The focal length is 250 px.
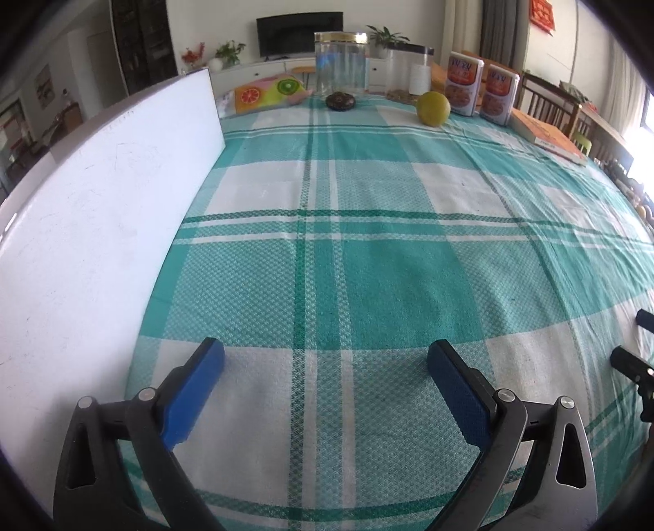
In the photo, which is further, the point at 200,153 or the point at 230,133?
the point at 230,133

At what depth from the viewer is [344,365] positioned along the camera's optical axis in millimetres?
109

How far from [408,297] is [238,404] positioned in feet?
0.332

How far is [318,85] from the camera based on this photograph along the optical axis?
340 mm

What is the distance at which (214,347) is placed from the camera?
0.331 feet

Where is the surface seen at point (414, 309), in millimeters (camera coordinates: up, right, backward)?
(-20, 47, -125)

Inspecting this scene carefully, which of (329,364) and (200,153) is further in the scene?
(200,153)

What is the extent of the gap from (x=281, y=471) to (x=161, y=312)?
0.108 meters

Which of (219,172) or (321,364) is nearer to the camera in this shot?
(321,364)

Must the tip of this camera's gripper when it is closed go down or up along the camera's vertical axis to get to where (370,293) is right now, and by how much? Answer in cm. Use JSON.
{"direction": "up", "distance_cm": 2.2}

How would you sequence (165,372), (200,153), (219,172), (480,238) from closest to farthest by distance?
1. (165,372)
2. (480,238)
3. (200,153)
4. (219,172)

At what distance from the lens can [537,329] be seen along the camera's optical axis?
0.110 m

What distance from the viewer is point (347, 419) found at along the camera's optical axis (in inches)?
3.70

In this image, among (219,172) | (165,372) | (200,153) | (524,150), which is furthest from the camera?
(524,150)

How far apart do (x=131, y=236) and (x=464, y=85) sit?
0.492 metres

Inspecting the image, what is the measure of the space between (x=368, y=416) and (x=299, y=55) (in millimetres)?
2895

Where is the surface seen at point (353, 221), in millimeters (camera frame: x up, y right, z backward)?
(33, 20, -166)

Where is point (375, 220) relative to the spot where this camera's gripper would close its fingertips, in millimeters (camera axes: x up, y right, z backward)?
(69, 35, -35)

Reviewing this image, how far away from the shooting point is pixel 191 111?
0.533ft

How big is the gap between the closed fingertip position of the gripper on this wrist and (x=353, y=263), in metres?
0.044

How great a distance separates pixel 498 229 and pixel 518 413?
15.2 centimetres

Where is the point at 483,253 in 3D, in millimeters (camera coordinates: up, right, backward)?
(12, 107, -146)

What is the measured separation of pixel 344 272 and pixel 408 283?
0.037 m

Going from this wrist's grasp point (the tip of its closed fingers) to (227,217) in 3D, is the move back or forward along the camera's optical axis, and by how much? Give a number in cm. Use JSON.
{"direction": "forward", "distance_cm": 4.1}

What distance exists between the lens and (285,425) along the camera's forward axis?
93 mm

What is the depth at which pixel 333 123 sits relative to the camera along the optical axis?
278 millimetres

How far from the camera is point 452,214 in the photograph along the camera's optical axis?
169 millimetres
